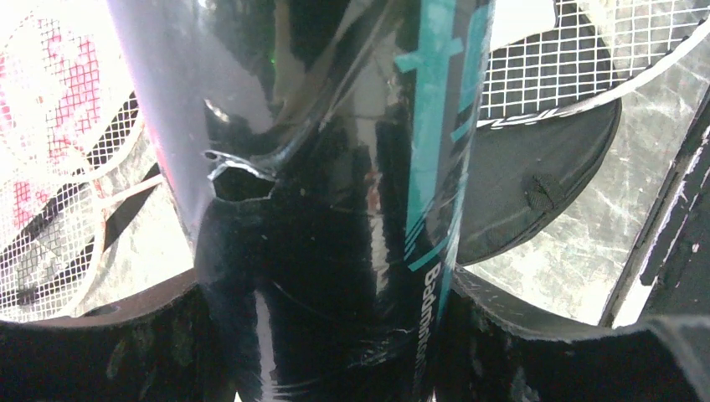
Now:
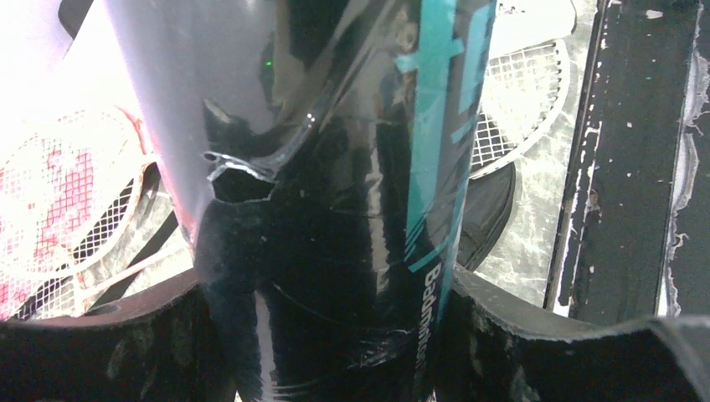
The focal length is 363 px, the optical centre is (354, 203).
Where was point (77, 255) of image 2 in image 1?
[91, 161]
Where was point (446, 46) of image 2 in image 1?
moved
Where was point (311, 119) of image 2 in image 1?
moved
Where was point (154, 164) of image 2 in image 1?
hidden
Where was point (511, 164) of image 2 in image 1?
[618, 101]
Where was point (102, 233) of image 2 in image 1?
[114, 139]
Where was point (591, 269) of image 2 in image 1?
[694, 247]
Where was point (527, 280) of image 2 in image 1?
[604, 250]
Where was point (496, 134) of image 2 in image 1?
[605, 56]
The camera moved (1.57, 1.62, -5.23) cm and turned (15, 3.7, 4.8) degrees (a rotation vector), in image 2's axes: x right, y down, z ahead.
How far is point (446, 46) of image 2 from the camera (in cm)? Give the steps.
Match in image 1: it moved, so can't triangulate
Depth by eye ≈ 5.4 cm
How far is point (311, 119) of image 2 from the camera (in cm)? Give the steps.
Match in image 1: it moved, so can't triangulate
Depth by eye ≈ 5.4 cm
